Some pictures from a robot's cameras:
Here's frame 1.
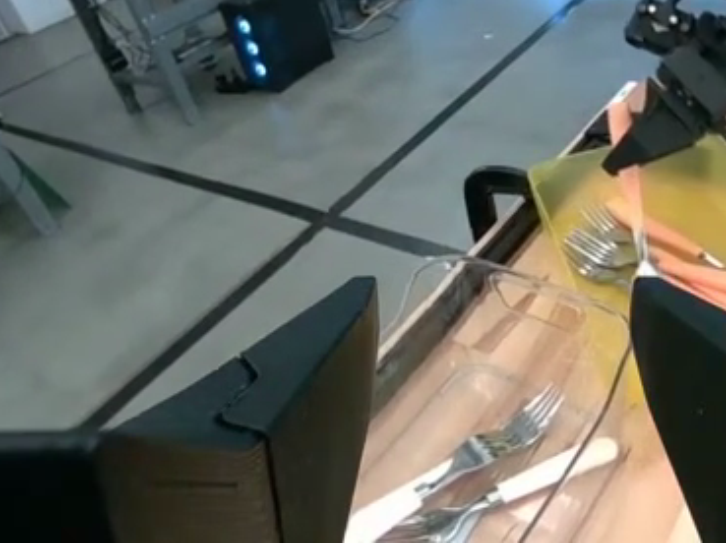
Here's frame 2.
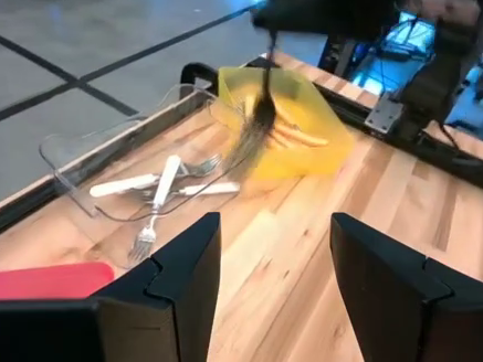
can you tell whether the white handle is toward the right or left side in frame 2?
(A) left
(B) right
(A) left
